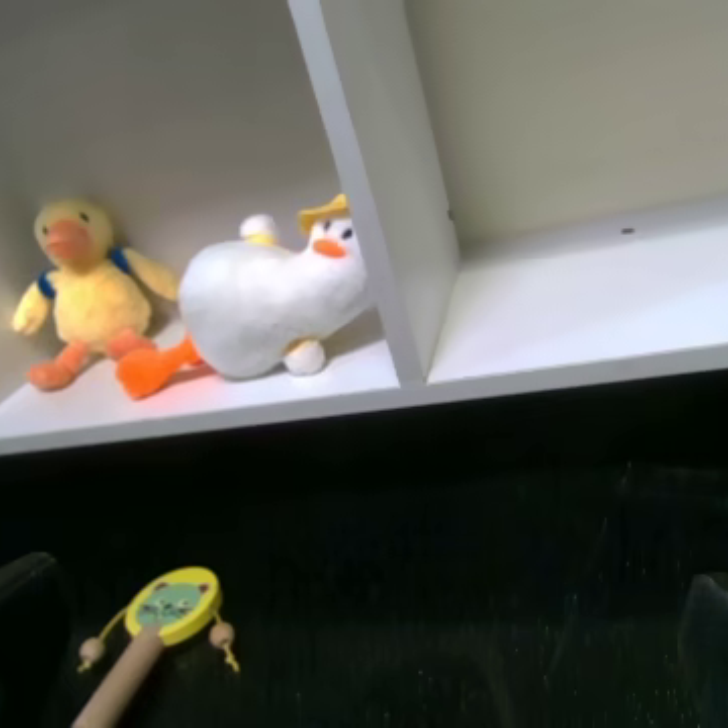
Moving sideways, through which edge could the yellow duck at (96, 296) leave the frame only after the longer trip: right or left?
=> Right
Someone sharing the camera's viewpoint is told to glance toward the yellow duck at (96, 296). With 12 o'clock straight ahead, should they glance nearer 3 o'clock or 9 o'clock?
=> 9 o'clock
